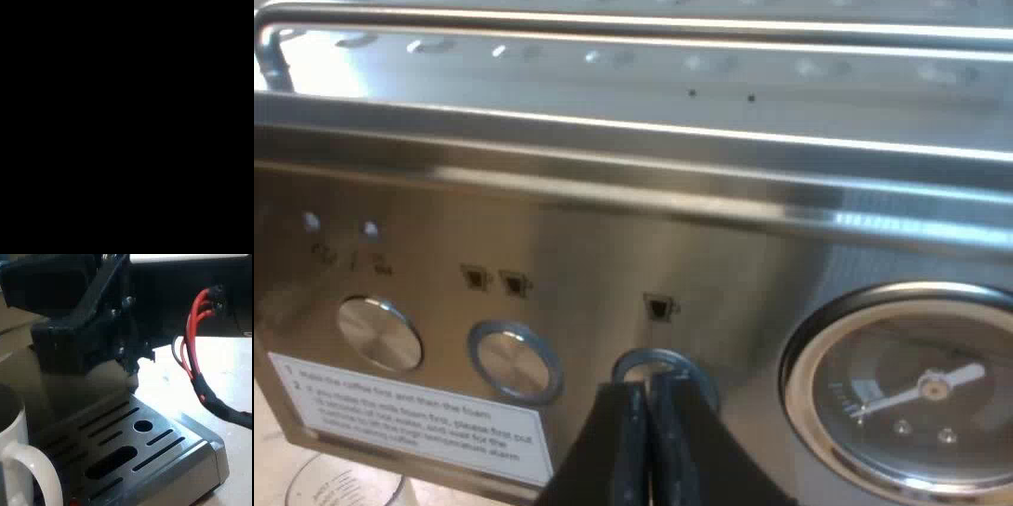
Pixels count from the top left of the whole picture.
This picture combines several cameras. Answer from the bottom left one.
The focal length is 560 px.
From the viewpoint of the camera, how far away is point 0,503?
0.380 ft

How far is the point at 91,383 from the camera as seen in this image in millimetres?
554

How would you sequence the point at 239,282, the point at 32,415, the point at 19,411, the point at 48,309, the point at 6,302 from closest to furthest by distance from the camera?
the point at 239,282 → the point at 48,309 → the point at 6,302 → the point at 19,411 → the point at 32,415

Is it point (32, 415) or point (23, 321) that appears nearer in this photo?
point (23, 321)

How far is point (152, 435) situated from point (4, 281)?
27.9cm

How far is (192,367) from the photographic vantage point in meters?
0.229

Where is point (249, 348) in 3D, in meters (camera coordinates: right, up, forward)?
(0.172, 0.044, 0.779)

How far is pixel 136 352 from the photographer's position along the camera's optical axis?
0.240m

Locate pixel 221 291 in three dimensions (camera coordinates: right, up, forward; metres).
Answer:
(0.038, 0.035, 0.221)

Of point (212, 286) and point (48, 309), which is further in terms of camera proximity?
point (48, 309)

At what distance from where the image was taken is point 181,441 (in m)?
0.525

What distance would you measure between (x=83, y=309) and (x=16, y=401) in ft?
0.740

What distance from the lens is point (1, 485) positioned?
0.117m

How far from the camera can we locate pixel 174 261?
0.223 m

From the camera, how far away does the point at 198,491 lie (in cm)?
52.0

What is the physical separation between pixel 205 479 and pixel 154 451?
5.4 centimetres

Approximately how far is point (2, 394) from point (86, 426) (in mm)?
136

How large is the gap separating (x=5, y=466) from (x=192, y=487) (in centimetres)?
18.8

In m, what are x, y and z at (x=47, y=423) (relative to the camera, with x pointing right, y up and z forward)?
(-0.073, -0.041, 0.534)

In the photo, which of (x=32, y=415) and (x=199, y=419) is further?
(x=199, y=419)

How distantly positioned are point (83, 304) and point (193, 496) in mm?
342

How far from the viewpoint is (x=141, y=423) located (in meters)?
0.550

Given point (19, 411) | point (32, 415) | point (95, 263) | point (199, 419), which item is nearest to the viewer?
point (95, 263)
